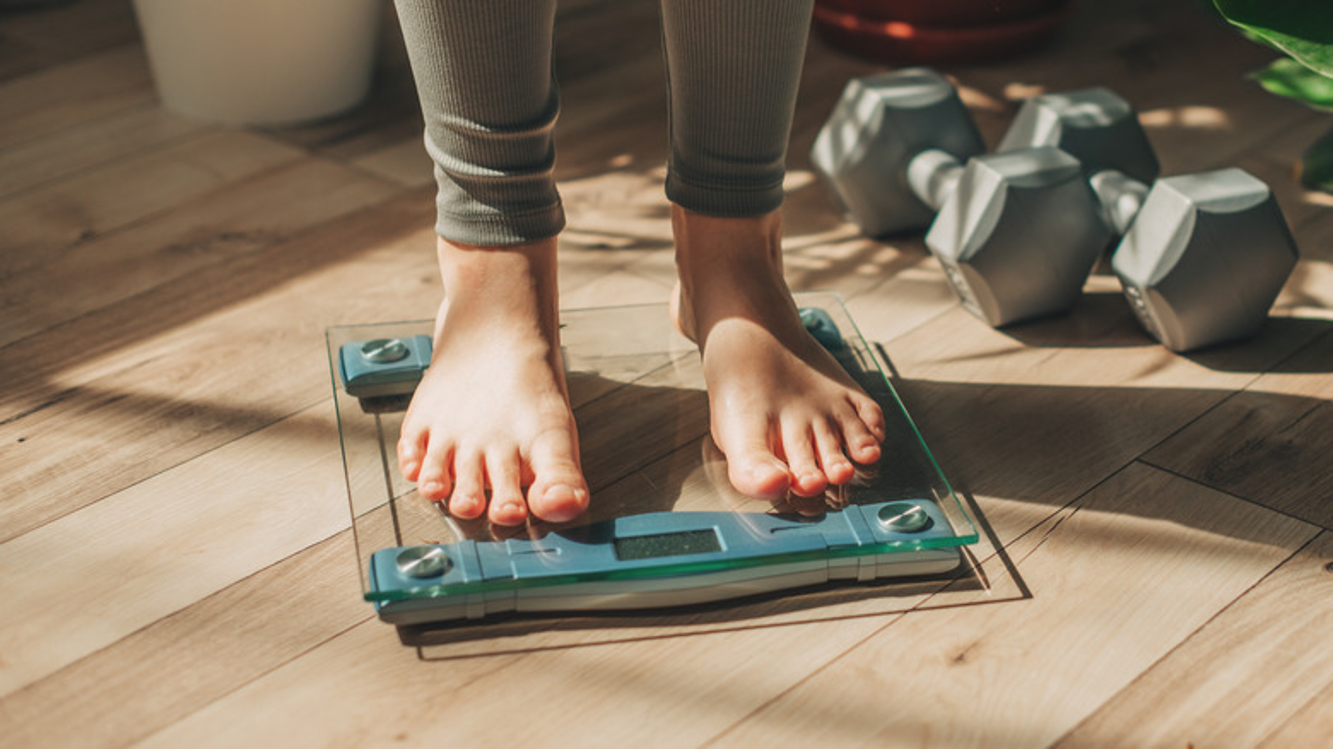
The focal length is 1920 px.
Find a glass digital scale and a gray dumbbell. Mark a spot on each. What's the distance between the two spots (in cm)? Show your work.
Glass digital scale: at (631, 488), depth ≈ 94.8 cm
Gray dumbbell: at (973, 199), depth ≈ 108.5 cm
Difference across the image ≈ 24.5 cm
Depth difference = 108.5 − 94.8 = 13.7 cm
Total distance = √(difference across the image² + depth difference²) = √(24.5² + 13.7²) = 28.1 cm
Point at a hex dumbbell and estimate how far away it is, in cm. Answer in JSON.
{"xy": [1168, 223], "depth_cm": 105.4}
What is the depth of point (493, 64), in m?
0.909
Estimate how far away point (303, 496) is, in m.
0.965
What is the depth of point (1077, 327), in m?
1.126
